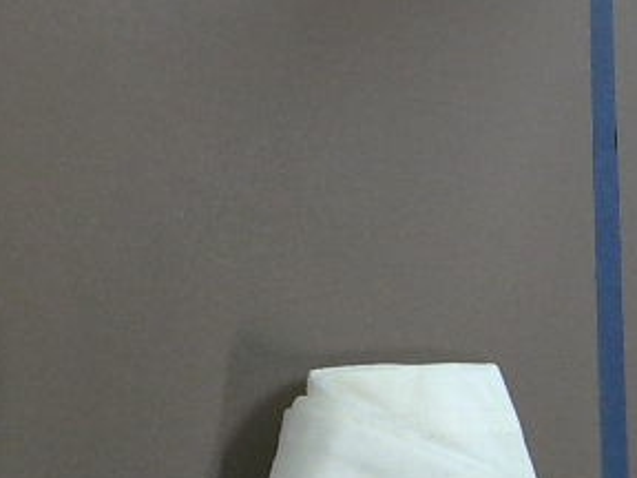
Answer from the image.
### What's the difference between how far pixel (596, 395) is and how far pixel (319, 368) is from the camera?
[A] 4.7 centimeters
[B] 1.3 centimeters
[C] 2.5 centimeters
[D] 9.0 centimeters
[A] 4.7 centimeters

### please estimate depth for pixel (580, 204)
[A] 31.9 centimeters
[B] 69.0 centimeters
[A] 31.9 centimeters

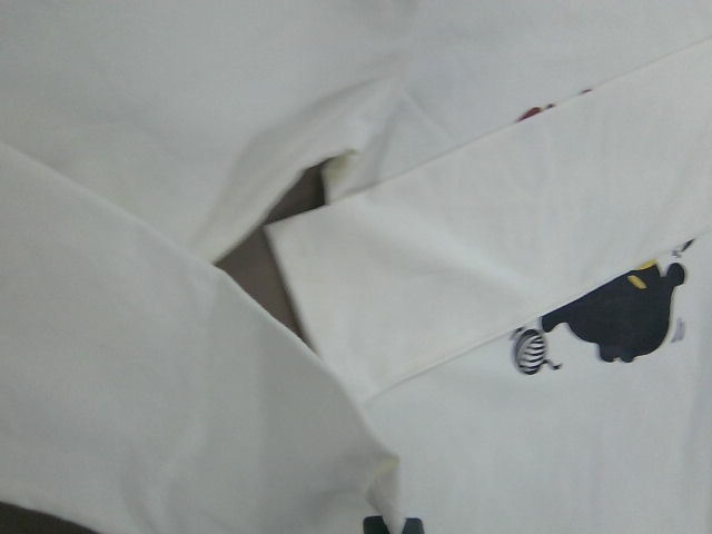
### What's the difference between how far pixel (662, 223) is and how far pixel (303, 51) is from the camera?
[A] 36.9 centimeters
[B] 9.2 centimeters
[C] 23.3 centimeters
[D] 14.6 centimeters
[D] 14.6 centimeters

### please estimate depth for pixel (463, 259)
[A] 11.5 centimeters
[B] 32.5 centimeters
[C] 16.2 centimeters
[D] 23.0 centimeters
[B] 32.5 centimeters

